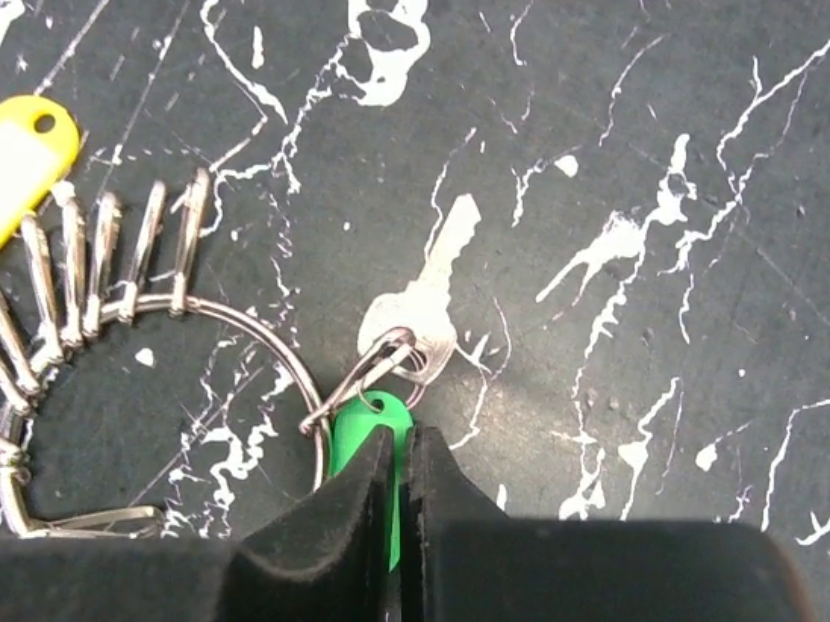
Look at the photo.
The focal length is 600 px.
Please say whether the yellow-headed key seen at 2,168 lies to the right of the robot's hand.
Options: Yes | No
No
Are my fingertips within 10 centimeters of the silver key seen at 436,289?
Options: No | Yes
Yes
How far is the yellow-headed key seen at 2,168 from me, looking through this camera?
Options: 7.3 centimeters | 15.1 centimeters
15.1 centimeters
